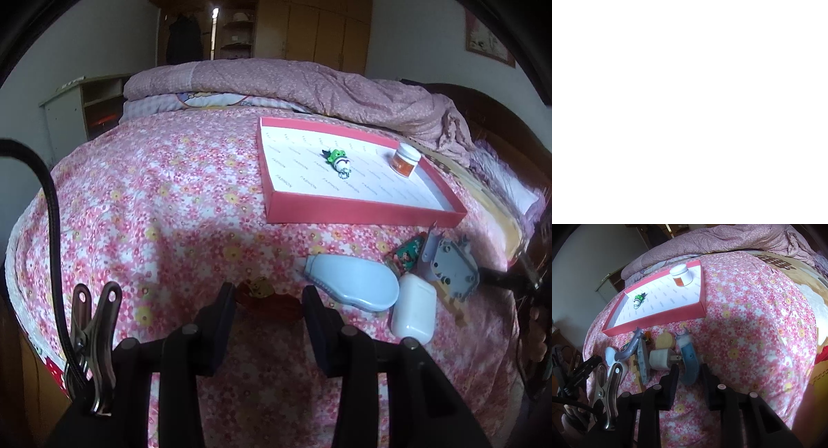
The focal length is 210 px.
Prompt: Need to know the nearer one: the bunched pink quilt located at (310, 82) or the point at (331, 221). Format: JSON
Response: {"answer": "point at (331, 221)"}

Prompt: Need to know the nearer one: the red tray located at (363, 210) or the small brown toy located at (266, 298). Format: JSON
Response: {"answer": "small brown toy"}

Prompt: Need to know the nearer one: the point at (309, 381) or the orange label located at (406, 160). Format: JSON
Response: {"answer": "point at (309, 381)"}

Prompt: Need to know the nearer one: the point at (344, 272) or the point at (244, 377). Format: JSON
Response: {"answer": "point at (244, 377)"}

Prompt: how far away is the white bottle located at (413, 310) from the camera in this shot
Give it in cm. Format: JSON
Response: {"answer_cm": 11.9}

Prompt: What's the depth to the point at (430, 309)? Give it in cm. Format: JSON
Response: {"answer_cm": 12.1}

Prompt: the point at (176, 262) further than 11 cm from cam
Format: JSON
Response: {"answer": true}

